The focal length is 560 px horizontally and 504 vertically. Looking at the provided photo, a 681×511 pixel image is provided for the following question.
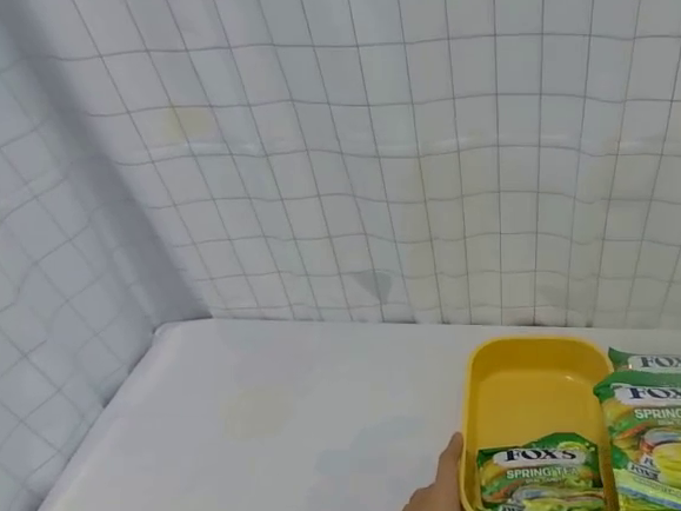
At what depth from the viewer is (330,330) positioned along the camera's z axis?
0.812m

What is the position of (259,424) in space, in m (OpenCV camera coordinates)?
(-0.089, 0.218, 0.702)

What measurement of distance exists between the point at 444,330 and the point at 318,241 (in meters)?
0.218

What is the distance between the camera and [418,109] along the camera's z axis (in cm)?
57.1

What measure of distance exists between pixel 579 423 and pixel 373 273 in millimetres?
324

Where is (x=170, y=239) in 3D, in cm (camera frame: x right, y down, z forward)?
(-20.8, -2.3, 77.8)

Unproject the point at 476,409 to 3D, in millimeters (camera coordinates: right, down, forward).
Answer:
(155, 195, 632)

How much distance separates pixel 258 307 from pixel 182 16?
42.2 centimetres

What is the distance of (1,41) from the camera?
1.958ft

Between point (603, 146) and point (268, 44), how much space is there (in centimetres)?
35.2

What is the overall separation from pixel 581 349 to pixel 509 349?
8.7 cm

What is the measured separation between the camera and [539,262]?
677mm

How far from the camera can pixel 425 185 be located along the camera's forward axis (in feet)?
2.068

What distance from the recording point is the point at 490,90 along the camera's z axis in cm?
54.9

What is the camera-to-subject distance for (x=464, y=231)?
2.186 ft

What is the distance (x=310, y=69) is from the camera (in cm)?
57.1

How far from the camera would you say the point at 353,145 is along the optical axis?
61.7 centimetres

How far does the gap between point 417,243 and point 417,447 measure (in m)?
0.260
